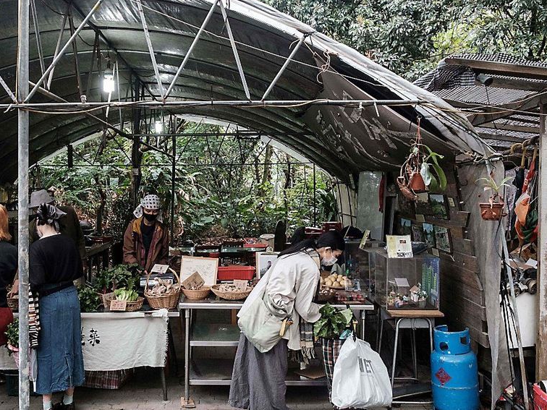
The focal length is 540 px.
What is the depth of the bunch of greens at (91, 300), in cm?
553.5
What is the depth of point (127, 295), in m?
5.46
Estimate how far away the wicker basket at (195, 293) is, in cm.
552.9
